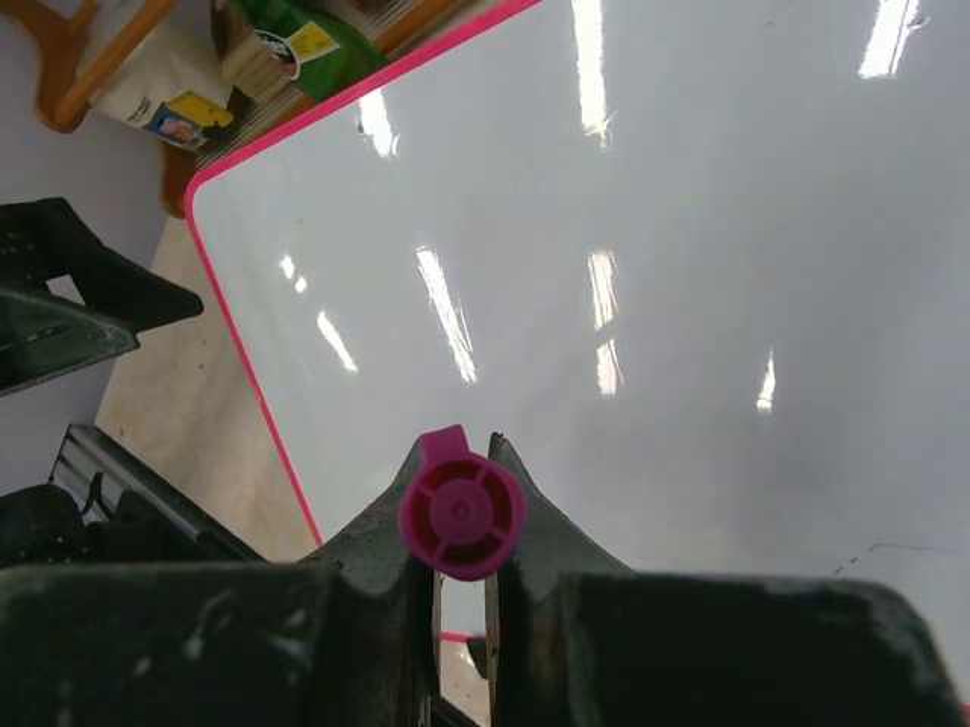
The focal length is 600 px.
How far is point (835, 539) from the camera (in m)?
0.23
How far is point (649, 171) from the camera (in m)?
0.20
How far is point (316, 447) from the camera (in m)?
0.35
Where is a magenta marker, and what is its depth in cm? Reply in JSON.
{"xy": [463, 506], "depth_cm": 7.5}
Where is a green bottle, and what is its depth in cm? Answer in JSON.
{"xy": [322, 52], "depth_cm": 45.2}
